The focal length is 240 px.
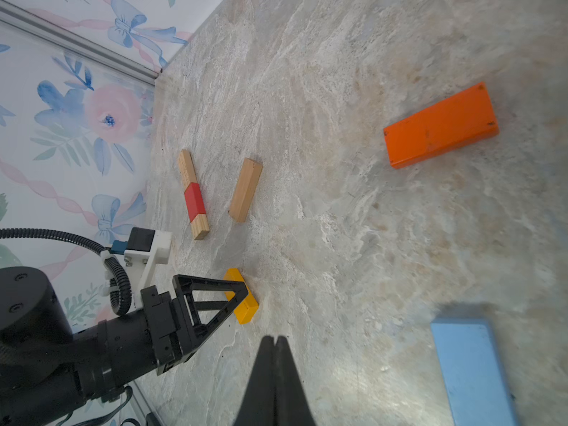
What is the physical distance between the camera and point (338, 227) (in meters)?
0.228

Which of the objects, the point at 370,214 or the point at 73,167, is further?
the point at 73,167

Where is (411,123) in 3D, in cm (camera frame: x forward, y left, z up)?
(17.7, -9.2, 6.1)

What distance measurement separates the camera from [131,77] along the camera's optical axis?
64.1cm

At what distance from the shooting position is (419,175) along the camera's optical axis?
185 millimetres

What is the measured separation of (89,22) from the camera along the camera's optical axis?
49.7 cm

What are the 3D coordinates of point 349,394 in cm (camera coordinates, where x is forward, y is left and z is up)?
(20.8, -5.6, -14.5)

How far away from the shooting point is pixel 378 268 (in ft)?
0.657

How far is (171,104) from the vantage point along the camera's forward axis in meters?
0.537

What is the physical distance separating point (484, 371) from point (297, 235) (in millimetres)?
168

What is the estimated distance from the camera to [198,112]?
44.3 cm

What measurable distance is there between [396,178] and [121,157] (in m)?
0.686

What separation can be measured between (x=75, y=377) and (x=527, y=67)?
37.9 centimetres

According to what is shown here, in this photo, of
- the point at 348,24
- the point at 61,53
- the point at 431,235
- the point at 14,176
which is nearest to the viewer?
the point at 431,235

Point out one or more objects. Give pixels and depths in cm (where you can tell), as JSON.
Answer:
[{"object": "light blue block", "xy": [473, 369], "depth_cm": 14.4}, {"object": "red band", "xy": [194, 195]}]

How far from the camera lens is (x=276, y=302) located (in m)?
0.274

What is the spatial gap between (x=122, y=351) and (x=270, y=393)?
20.9 centimetres

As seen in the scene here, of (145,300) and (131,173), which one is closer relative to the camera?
(145,300)
